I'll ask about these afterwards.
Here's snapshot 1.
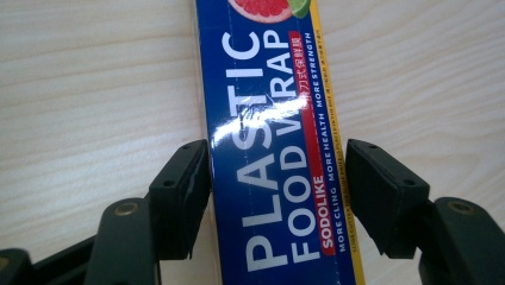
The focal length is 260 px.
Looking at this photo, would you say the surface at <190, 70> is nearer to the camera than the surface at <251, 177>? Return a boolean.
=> false
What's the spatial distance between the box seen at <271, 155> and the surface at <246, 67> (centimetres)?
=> 3.4cm
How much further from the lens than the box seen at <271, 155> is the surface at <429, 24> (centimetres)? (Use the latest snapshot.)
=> 10.7cm
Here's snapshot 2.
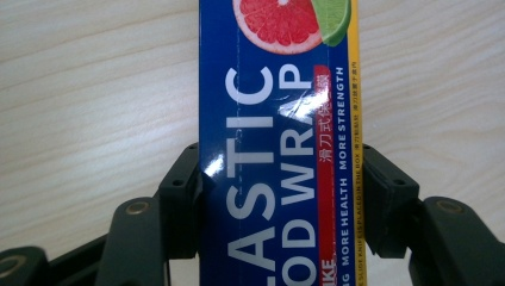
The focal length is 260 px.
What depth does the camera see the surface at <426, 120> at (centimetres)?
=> 15.7cm
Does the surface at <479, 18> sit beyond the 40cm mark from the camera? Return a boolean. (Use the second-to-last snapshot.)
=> false
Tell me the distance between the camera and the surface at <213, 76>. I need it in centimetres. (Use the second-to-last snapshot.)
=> 9.2cm
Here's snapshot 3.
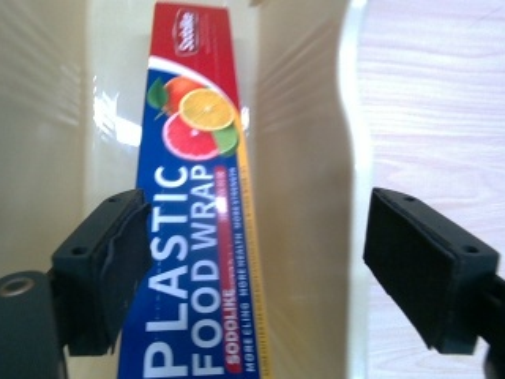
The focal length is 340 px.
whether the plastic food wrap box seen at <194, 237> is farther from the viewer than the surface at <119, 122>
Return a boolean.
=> false
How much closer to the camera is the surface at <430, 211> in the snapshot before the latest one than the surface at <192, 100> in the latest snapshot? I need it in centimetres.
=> 11.5cm
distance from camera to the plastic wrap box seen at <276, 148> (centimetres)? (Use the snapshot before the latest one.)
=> 8.3cm
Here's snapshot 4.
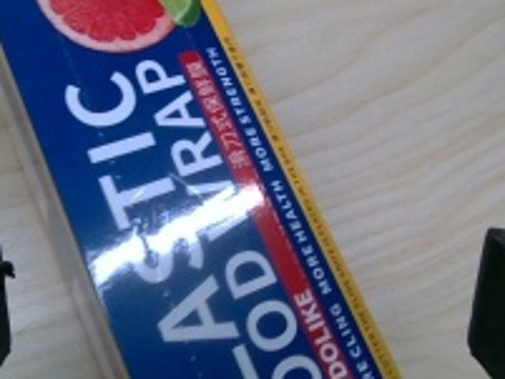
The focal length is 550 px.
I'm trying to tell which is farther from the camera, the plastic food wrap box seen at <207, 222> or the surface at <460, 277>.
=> the surface at <460, 277>
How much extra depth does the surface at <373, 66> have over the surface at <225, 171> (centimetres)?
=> 10.1cm
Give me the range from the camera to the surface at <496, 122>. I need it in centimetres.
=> 22.6cm
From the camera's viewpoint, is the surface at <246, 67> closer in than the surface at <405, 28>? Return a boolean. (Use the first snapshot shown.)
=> true
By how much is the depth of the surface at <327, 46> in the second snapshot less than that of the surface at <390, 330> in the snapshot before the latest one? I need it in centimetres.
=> 25.1cm
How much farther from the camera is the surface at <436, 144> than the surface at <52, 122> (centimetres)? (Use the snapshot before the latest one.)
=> 14.0cm
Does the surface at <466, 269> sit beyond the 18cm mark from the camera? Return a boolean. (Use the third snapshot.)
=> false
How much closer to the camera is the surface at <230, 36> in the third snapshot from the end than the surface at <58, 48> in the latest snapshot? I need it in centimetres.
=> 2.5cm
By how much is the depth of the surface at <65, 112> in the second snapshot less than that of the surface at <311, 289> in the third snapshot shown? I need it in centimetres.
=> 5.6cm
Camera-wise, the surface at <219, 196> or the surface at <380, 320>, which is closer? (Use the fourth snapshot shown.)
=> the surface at <219, 196>
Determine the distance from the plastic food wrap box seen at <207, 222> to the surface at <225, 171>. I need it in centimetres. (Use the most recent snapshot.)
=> 1.2cm
